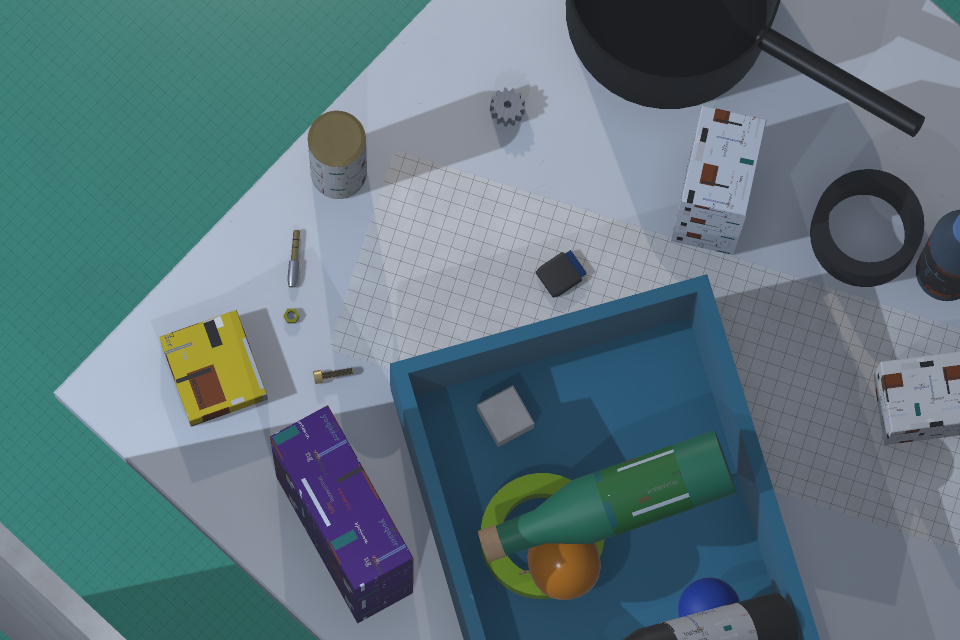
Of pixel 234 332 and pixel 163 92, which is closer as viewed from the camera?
pixel 234 332

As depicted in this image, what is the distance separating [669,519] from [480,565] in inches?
7.09

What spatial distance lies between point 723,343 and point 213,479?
49.2 centimetres

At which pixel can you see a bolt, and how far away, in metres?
(331, 374), 4.086 metres

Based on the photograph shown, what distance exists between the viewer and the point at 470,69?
13.640 feet

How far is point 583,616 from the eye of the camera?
4.048 metres

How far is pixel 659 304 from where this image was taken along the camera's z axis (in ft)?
13.126

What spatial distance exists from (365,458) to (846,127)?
55.3 cm

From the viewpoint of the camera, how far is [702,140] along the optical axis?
3979 millimetres

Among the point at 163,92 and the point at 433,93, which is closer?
the point at 433,93

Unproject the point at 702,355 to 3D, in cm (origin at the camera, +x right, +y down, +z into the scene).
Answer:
(20.7, 3.3, 408.9)

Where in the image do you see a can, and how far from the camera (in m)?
(337, 154), 4.000 m

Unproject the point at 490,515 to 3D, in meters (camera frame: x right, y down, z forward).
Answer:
(0.010, 0.180, 4.042)

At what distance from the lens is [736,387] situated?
156.53 inches

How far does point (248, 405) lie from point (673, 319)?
1.322ft

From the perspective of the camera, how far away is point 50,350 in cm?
485.8

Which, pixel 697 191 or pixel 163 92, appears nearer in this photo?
pixel 697 191

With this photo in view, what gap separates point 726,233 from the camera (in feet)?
13.280

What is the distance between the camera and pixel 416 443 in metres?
3.960
